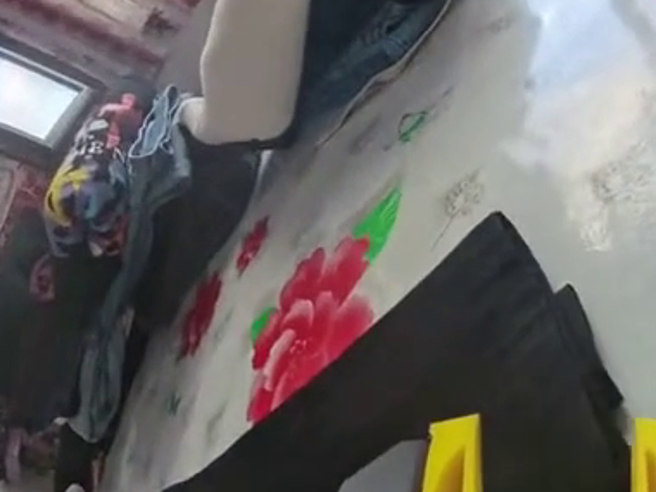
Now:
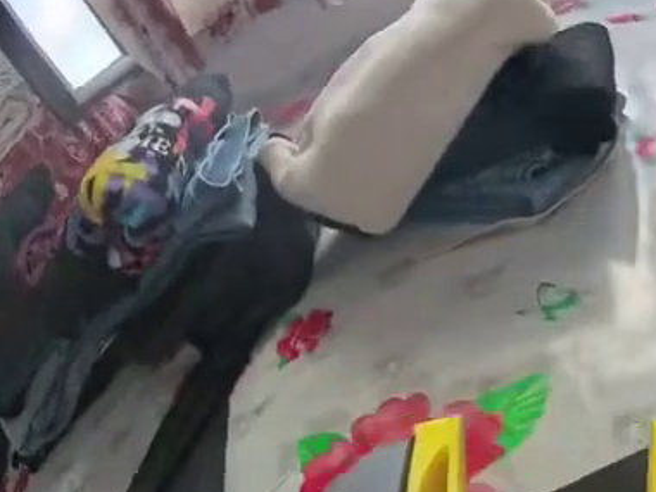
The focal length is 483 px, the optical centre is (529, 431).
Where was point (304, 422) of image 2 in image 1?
[253, 310]
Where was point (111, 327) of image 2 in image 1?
[119, 305]
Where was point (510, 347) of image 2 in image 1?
[377, 179]
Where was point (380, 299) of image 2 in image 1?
[297, 190]
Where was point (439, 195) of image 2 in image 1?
[324, 84]
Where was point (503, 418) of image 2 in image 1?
[369, 238]
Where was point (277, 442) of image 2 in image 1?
[239, 336]
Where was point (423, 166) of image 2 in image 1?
[290, 66]
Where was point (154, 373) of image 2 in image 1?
[169, 329]
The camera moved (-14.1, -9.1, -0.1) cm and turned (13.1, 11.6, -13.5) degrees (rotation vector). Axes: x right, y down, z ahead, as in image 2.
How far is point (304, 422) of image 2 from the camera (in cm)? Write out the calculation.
In image 1: (253, 310)
Lens distortion: too large to triangulate
Depth ≈ 39.8 cm
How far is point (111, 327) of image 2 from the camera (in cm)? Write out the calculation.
In image 1: (119, 305)
Lens distortion: too large to triangulate
Depth ≈ 47.7 cm
